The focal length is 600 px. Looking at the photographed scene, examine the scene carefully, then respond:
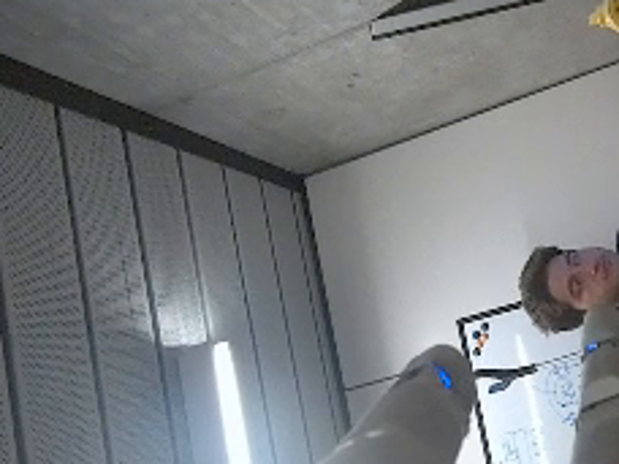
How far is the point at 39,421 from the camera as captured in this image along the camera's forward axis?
5.375 feet

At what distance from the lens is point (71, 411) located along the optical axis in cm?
171.0

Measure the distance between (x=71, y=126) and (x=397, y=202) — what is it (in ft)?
3.623

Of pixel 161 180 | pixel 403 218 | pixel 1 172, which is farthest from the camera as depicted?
pixel 403 218

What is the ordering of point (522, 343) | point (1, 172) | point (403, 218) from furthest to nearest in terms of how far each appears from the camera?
point (403, 218) > point (522, 343) > point (1, 172)

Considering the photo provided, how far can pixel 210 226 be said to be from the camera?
7.504ft

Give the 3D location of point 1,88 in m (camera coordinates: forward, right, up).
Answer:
(1.845, -0.670, 0.298)

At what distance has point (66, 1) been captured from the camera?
5.545 feet

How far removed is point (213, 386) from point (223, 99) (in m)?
0.825

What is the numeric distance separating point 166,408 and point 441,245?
1.100m

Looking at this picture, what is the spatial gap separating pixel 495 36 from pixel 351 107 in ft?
1.908

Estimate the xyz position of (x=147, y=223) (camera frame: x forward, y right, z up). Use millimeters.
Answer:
(2075, -427, 9)

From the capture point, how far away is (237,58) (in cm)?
194.7

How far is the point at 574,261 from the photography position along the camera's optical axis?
132.7 cm

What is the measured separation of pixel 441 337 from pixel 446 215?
17.87 inches

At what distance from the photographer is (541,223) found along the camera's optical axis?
219.2cm

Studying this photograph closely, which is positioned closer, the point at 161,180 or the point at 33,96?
the point at 33,96

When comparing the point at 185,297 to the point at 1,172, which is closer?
the point at 1,172

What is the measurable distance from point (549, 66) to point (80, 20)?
1.382m

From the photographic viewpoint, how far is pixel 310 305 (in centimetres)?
259.5

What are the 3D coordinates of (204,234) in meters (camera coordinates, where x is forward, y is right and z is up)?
(2.257, -0.304, -0.019)

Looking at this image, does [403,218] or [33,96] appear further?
[403,218]

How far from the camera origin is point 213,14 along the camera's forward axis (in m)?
1.764
